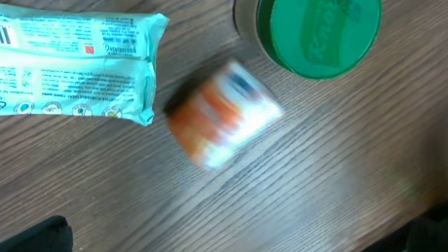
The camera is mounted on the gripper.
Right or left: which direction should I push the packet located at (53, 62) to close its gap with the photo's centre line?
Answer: right
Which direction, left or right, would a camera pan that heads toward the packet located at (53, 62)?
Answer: left
